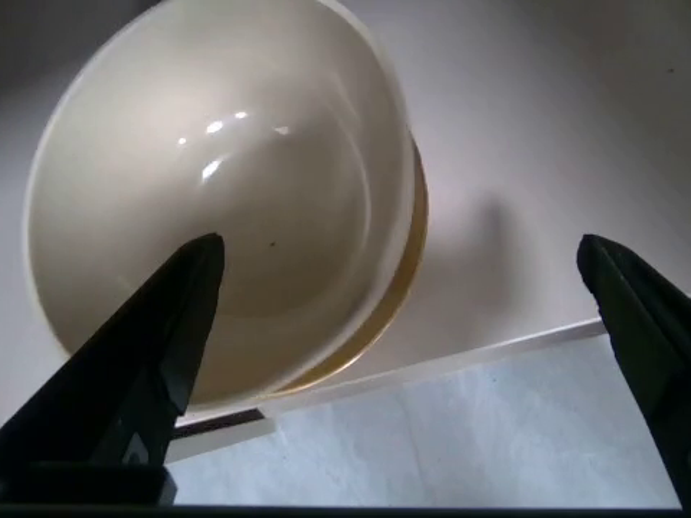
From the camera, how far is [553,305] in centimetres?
16.8

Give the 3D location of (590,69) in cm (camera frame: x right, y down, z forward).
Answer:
(9.3, -7.2, 17.3)

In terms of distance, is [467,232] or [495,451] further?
[495,451]

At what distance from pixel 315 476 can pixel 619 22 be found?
1.901 feet

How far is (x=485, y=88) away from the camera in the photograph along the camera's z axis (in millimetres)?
183

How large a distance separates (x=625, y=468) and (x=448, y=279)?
1.546 ft

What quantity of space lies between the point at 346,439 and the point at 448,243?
1.575 ft

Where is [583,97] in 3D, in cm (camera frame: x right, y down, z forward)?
(9.0, -6.1, 17.3)

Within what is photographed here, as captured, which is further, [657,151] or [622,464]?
[622,464]

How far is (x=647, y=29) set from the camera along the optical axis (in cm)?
16.9

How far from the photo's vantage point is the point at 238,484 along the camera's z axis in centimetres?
62.3

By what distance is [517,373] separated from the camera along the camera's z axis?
0.556 m

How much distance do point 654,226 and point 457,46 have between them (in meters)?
0.102

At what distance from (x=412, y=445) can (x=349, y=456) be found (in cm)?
8.2

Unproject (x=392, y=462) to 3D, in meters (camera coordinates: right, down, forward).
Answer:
(0.058, 0.251, 0.576)

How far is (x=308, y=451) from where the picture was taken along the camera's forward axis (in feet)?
1.997

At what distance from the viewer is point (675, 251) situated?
0.523 ft

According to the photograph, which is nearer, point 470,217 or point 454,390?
point 470,217

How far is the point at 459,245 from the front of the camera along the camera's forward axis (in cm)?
18.0

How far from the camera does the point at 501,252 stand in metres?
0.175

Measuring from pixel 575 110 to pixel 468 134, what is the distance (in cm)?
4.0
